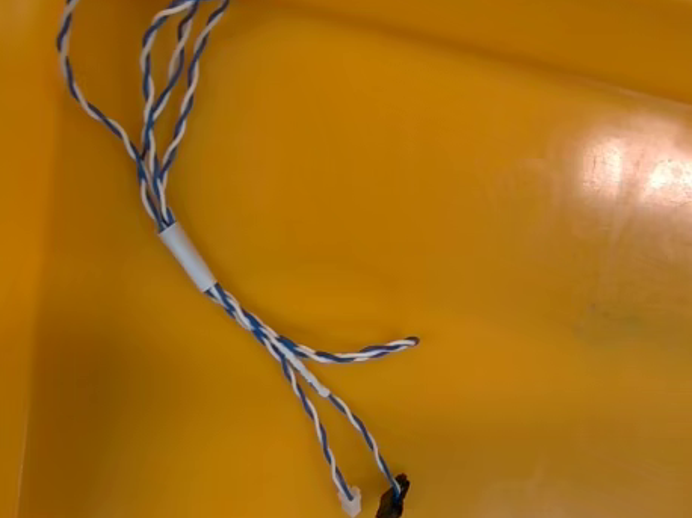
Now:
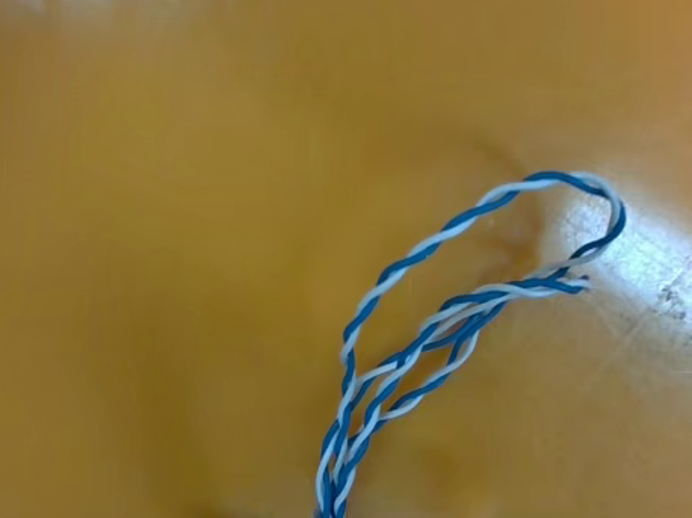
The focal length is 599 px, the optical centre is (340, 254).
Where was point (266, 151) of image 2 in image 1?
[332, 319]
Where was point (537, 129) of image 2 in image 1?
[477, 247]
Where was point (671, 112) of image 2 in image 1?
[551, 206]
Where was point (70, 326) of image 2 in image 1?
[261, 453]
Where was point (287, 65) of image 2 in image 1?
[326, 271]
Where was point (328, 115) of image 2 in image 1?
[358, 287]
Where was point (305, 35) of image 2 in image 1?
[329, 252]
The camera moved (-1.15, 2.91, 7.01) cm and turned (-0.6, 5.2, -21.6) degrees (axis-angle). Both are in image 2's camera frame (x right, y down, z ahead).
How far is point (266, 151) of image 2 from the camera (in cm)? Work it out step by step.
Match in image 1: (332, 319)
Lens distortion: small
Without the rotation = (332, 319) rotated by (0.6, -5.2, 21.6) degrees = (256, 296)
Parallax in y = 296 - 151 = 145 px
Pixels from centre = 296 - 254 = 42 px
Depth = (focal length * move down - pixels from centre * move ahead) / parallax = (599 * 2.91 - 42 * 7.01) / 145 = (1743.09 - 294.42) / 145 = 1448.67 / 145 = 10.0 cm
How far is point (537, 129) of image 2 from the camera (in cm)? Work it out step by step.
Match in image 1: (477, 247)
Lens distortion: small
Without the rotation = (477, 247) rotated by (0.6, -5.2, 21.6) degrees = (416, 281)
Parallax in y = 281 - 129 = 152 px
Pixels from centre = 281 - 254 = 27 px
Depth = (focal length * move down - pixels from centre * move ahead) / parallax = (599 * 2.91 - 27 * 7.01) / 152 = (1743.09 - 189.27) / 152 = 1553.82 / 152 = 10.2 cm
